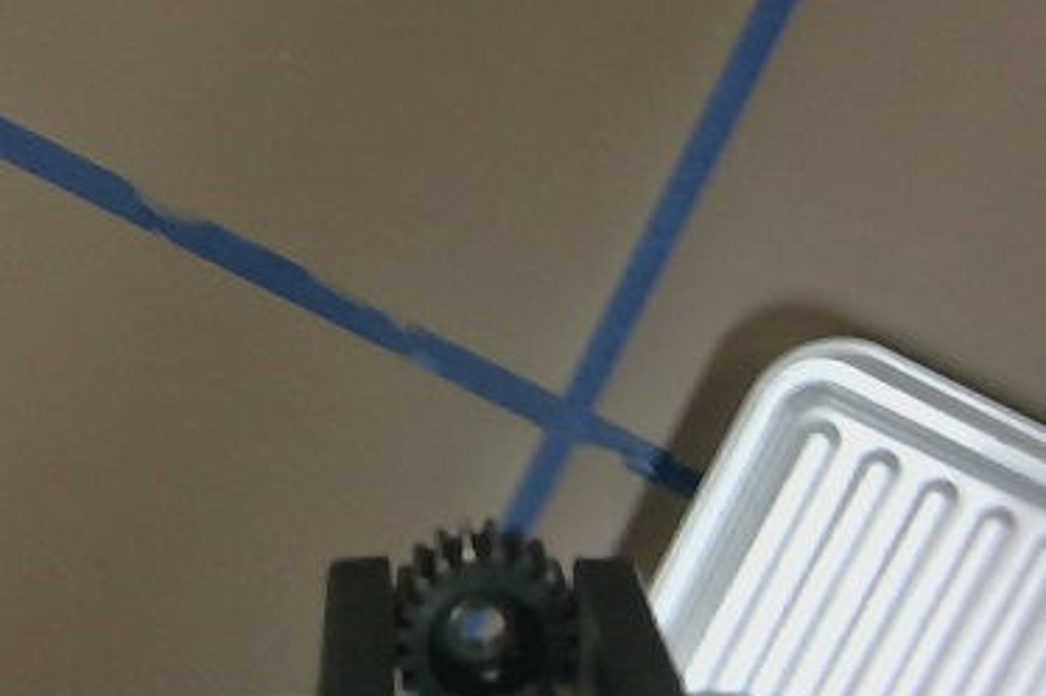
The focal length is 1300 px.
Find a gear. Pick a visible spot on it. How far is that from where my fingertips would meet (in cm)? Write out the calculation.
Where the fingertips would meet: pixel (481, 644), depth ≈ 16.0 cm
Gear: pixel (482, 602), depth ≈ 14.6 cm
Forward = object depth − fingertip depth = 14.6 − 16.0 = -1.4 cm
Right of the fingertips ≈ -0.1 cm
Down from the fingertips ≈ -1.0 cm
Total distance = √(forward² + right² + down²) = √((-1.4)² + (-0.1)² + (-1.0)²) = 1.7 cm
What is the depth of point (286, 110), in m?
0.342
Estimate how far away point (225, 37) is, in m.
0.339
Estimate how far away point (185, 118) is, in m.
0.341
